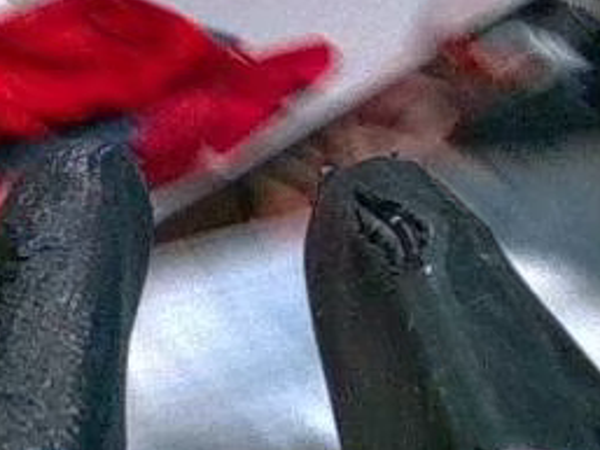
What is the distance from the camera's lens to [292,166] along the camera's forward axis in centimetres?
76.3

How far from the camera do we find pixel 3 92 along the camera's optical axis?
0.723 meters

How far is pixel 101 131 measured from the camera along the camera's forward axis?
2.421 ft

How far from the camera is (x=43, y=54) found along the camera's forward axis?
0.748 m

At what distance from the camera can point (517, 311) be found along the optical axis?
0.071 meters

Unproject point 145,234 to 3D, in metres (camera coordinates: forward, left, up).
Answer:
(0.085, 0.014, -0.001)

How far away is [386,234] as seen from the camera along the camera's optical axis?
79mm

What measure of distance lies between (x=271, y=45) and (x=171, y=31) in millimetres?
160

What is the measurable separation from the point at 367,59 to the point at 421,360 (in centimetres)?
81.6

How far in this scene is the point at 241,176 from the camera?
749 mm

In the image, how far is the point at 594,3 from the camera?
30.8cm

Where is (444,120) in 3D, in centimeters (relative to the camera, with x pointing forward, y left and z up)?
(31.2, -4.6, 3.4)

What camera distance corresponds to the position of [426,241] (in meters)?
0.077

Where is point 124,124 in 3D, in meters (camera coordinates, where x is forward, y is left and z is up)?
(0.741, 0.136, 0.078)
